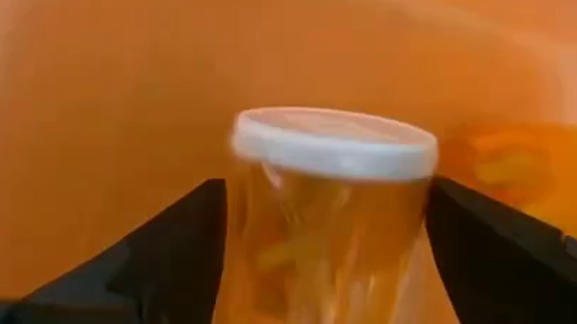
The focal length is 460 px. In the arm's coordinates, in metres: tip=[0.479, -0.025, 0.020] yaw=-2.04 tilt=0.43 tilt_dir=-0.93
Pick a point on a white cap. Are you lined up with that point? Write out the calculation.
White cap: at (320, 142)
Where the gripper would land: (329, 204)
Error right in the image ≈ -0.005 m
Error up in the image ≈ 0.015 m
Image right, in the arm's axes = (cos(yaw), sin(yaw)) = (cos(-2.04), sin(-2.04)) = (-0.452, -0.892)
Image up, in the arm's axes = (-sin(yaw), cos(yaw)) = (0.892, -0.452)
Move = error right × image right + error up × image up = -0.005 × (-0.452, -0.892) + 0.015 × (0.892, -0.452) = (0.016, -0.002) m
New position = tip + move = (0.479, -0.025) + (0.016, -0.002) = (0.495, -0.027) m
Distance to move = √(0.016² + (-0.002)²) = 0.016 m
Lined up (within 0.02 m)? 0.016 < 0.02, so yes
